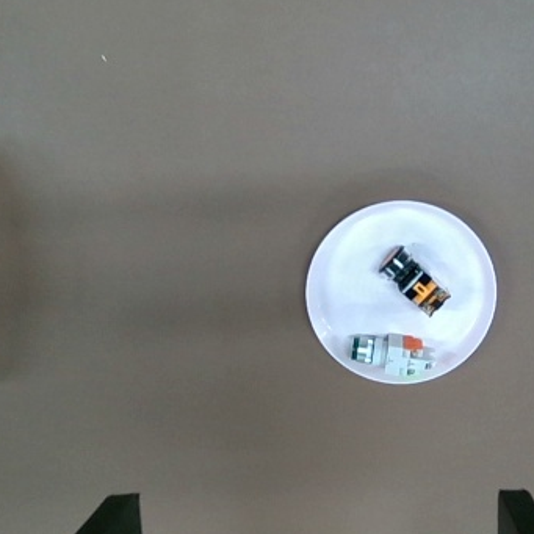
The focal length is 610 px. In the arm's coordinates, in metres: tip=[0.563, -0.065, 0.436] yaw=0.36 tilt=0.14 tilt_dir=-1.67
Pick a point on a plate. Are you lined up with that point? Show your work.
Plate: pixel (349, 299)
Spot straight below the gripper: (371, 235)
Offset right in the image ≈ -0.021 m
Offset up in the image ≈ -0.065 m
Image right, in the arm's axes = (cos(yaw), sin(yaw)) = (cos(0.36), sin(0.36)) = (0.936, 0.352)
Image up, in the arm's axes = (-sin(yaw), cos(yaw)) = (-0.352, 0.936)
Move = offset right · image right + offset up · image up = -0.021 · (0.936, 0.352) + (-0.065) · (-0.352, 0.936) = (0.003, -0.068) m
Goal = tip + move = (0.563, -0.065) + (0.003, -0.068) = (0.566, -0.133) m
Distance to move = √(0.003² + (-0.068)²) = 0.068 m
Lined up (within 0.02 m)? 0.068 ≥ 0.02, so no
